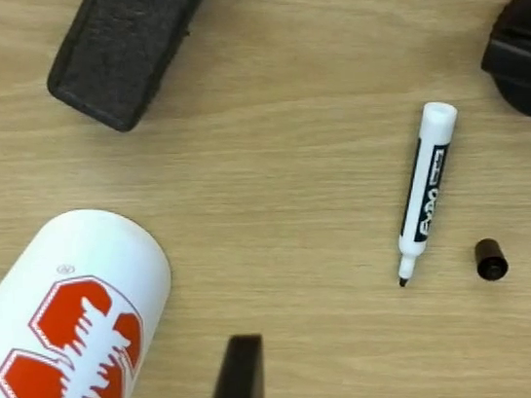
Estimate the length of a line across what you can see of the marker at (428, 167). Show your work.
Actual span ≈ 11.1 cm
Opposite edges: (408, 280), (441, 102)
Span in pixels = √((441 - 408)² + (280 - 102)²) = 181 px
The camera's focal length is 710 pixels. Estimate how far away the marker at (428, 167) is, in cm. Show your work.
Distance from the camera = focal length × actual span / span in pixels = 710 × 11.1 / 181 = 43.5 cm
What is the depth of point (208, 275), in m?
0.460
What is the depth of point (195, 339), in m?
0.488
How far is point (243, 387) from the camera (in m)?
0.132
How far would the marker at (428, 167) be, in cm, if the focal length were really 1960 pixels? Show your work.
Distance from the camera = focal length × actual span / span in pixels = 1960 × 11.1 / 181 = 120.2 cm
